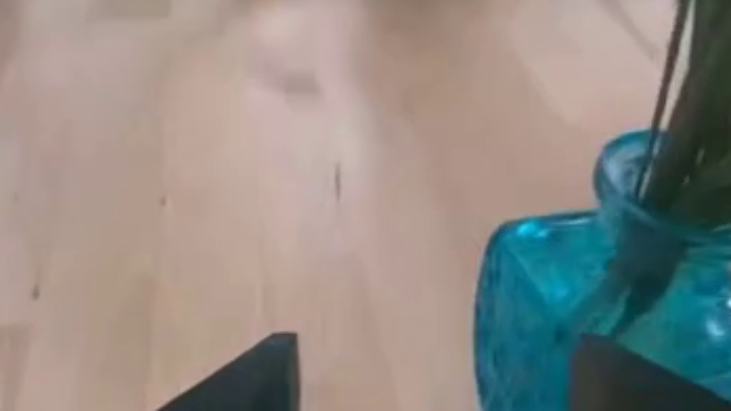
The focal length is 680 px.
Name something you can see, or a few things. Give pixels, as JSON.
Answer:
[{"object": "vase", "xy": [631, 334]}]

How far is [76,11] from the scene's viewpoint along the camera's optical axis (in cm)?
47.7

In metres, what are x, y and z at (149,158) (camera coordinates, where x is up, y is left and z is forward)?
(0.024, 0.113, 0.362)

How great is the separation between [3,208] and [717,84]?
310 mm

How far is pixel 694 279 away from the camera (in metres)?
0.17

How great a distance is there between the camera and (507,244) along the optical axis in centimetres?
20.1

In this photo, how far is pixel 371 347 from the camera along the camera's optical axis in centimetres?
27.9

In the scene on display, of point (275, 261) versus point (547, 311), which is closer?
point (547, 311)

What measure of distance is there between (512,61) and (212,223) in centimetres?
24.5

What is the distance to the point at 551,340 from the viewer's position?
19.0 cm

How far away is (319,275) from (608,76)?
268 mm

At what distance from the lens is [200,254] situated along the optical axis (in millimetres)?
312

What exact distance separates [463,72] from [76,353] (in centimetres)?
29.6

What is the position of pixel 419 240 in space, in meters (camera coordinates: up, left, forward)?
(-0.017, -0.027, 0.330)

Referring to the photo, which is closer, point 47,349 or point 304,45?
point 47,349

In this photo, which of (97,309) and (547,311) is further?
(97,309)

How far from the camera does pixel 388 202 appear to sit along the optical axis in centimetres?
34.9

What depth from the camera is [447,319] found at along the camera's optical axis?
29.3 centimetres
